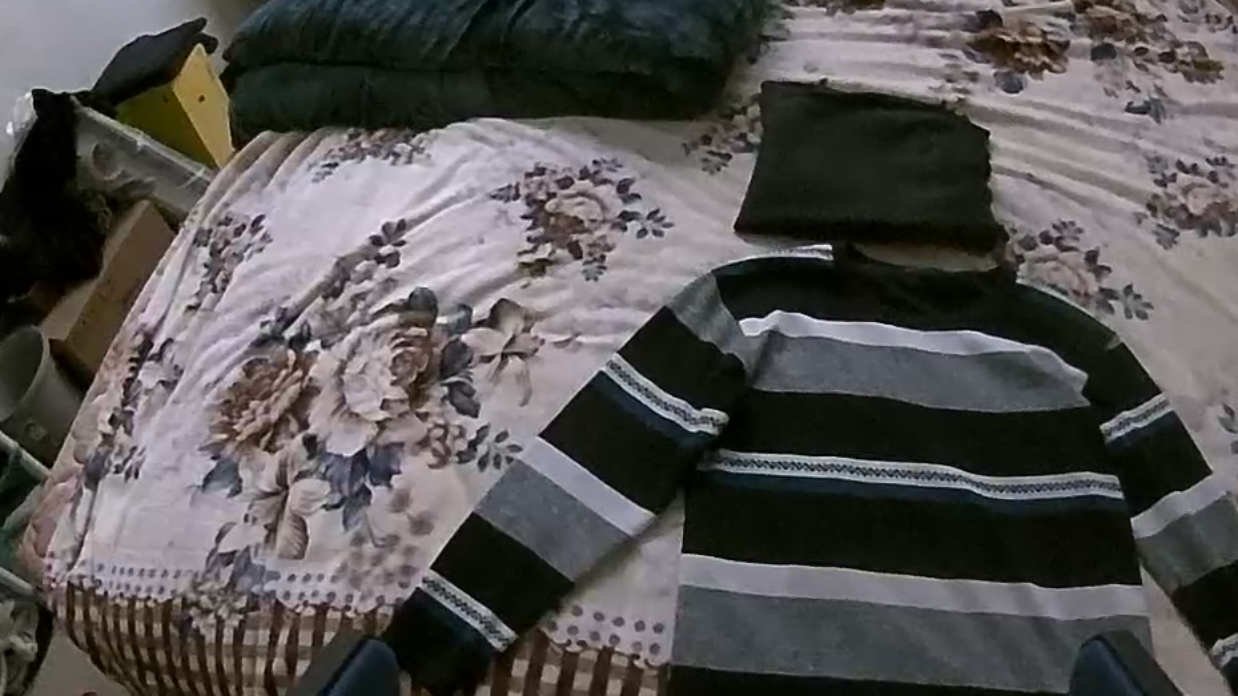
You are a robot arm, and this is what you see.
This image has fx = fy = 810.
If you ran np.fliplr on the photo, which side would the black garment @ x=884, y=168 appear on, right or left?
Left
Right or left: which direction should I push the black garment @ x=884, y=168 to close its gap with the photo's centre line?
Left
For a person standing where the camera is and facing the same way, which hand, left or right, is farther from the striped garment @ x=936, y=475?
Left
